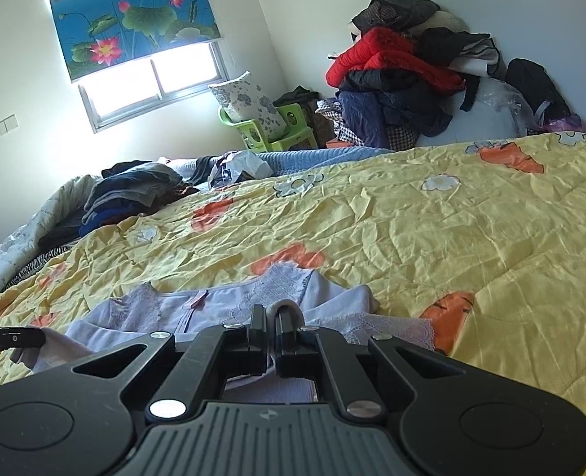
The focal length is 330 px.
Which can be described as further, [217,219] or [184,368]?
[217,219]

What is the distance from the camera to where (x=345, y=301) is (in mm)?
281

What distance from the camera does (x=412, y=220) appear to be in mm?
410

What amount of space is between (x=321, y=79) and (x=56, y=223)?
86.70 inches

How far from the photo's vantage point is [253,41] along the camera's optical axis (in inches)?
99.01

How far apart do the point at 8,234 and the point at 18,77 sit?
3.422 feet

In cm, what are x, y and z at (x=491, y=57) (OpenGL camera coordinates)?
(106.5, 93.1, -134.8)

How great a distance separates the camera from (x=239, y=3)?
234.8cm

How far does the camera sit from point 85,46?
65.87 inches

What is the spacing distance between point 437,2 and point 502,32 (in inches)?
16.94

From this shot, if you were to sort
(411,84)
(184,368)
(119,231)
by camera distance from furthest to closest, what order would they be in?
(411,84) > (119,231) > (184,368)

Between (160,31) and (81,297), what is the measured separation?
2.300 meters

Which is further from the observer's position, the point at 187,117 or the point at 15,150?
the point at 187,117

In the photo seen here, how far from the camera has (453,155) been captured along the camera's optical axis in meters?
0.572

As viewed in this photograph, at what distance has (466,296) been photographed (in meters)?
0.264

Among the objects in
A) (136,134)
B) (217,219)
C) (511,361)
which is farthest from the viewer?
(136,134)

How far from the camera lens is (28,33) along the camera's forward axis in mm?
1374

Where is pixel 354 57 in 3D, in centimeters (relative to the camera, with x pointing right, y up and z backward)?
(31.1, 86.5, -143.4)

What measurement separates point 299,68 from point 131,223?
233.4 centimetres

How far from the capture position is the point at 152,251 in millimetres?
561

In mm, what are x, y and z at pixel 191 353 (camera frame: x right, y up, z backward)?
(-25, -29, -78)

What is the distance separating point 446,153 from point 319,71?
2192mm
